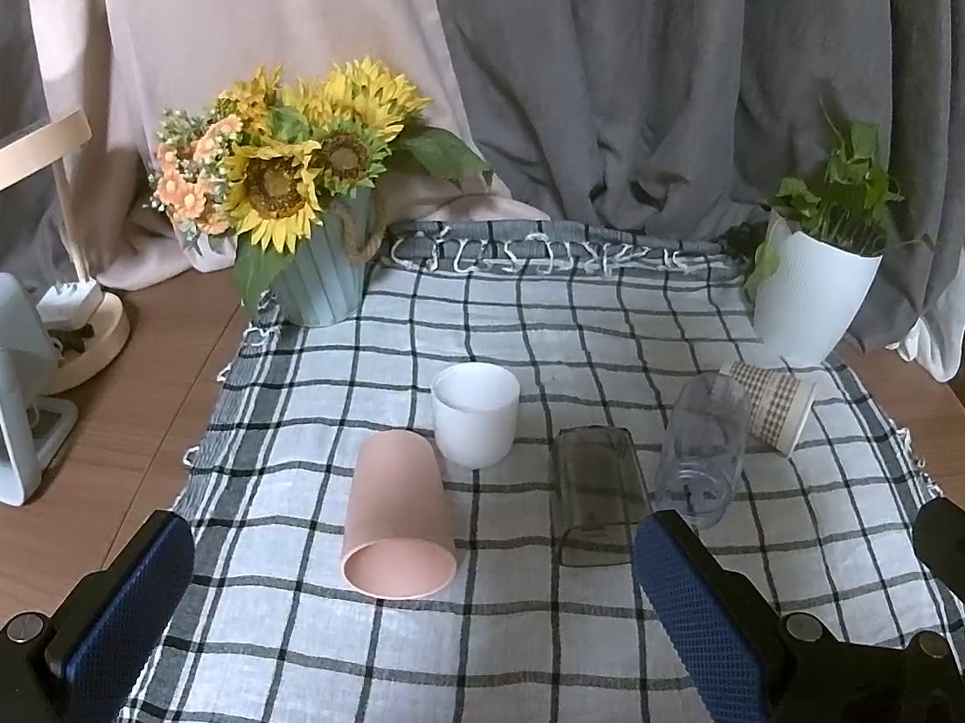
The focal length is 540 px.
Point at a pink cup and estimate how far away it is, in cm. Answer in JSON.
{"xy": [395, 515], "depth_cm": 31.9}
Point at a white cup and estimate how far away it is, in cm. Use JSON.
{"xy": [474, 413], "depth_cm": 38.1}
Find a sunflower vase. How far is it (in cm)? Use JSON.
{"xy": [323, 285], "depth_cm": 54.6}
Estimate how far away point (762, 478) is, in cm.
38.7
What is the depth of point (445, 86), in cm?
58.1
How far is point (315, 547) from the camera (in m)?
0.375
